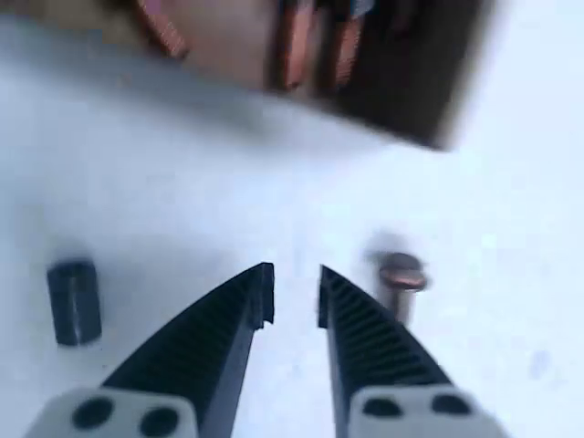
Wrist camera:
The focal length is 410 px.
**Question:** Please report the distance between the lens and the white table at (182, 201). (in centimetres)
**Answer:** About 16.9 centimetres.

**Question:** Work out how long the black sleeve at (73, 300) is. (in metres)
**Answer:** About 0.035 metres.

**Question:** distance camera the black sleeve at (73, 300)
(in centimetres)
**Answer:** About 16.4 centimetres.

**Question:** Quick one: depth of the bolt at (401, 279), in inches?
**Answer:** About 6.3 inches.

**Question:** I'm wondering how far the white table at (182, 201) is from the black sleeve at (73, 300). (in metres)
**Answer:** About 0.058 metres.

